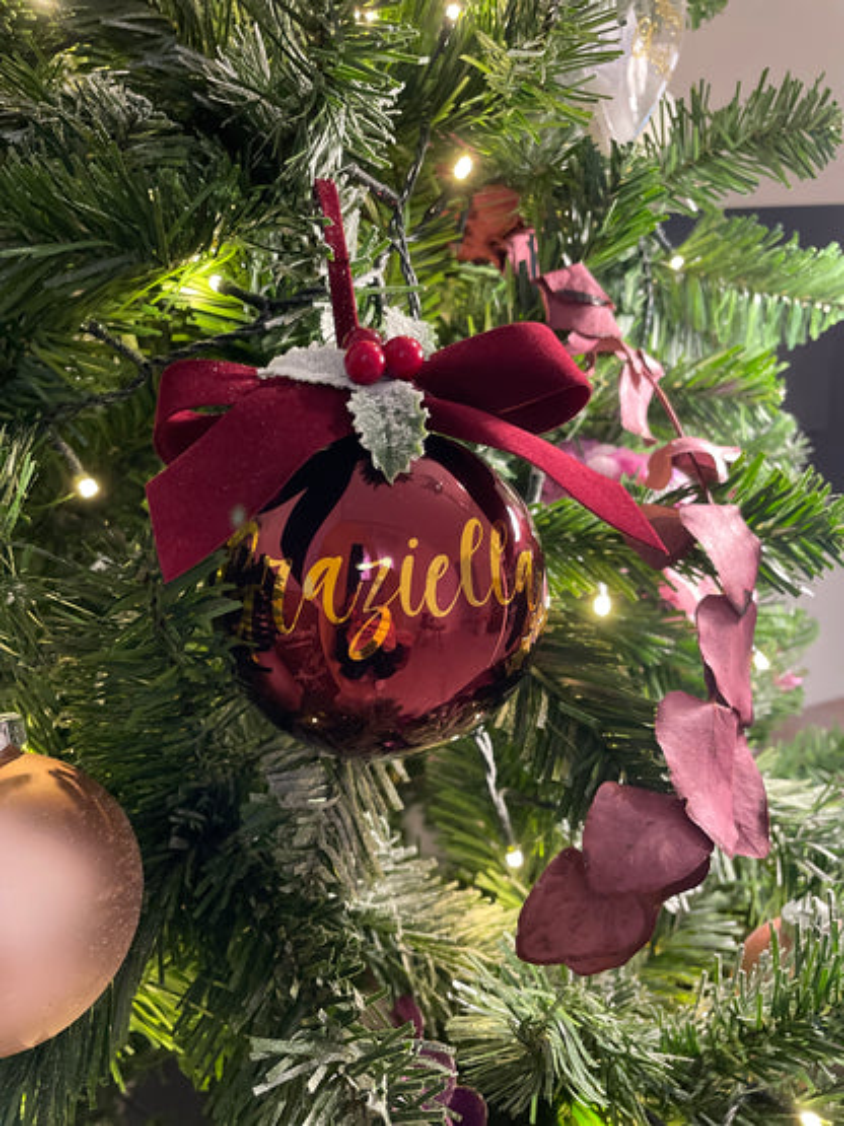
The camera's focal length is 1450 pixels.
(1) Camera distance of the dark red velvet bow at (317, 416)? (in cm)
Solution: 35.1 centimeters.
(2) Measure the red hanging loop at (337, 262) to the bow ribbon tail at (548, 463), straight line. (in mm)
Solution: 73 millimeters.
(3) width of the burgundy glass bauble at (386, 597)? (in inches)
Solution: 3.1 inches.
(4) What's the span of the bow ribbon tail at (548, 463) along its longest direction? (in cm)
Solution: 7.0 centimeters.
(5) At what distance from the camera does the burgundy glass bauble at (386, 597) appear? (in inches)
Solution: 13.3 inches.
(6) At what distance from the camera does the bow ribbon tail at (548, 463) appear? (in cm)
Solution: 36.2 centimeters.
